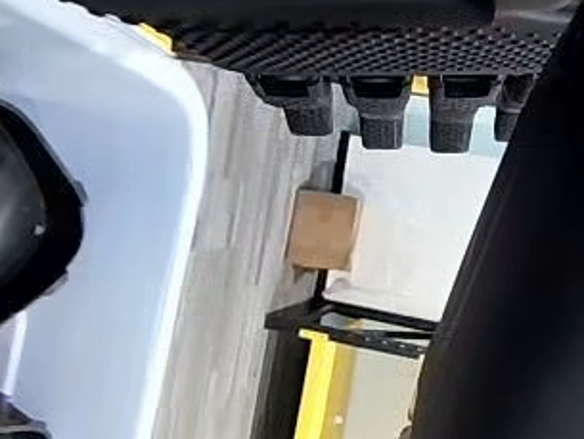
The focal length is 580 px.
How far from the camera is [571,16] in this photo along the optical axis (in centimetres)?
5.6

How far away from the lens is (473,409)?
0.07m

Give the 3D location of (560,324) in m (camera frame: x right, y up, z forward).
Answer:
(0.027, -0.011, 0.056)

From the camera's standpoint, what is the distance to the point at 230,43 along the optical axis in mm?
86

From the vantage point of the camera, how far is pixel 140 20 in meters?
0.08

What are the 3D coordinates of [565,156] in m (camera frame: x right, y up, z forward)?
(0.026, 0.006, 0.052)

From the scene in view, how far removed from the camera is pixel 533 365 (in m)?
0.06

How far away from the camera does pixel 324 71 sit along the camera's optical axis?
0.327 feet

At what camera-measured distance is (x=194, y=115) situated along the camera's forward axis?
36.1cm

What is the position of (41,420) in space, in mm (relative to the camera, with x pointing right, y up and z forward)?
(-143, -118, 395)

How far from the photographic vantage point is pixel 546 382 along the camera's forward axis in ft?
0.19

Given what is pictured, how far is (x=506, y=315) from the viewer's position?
0.199ft
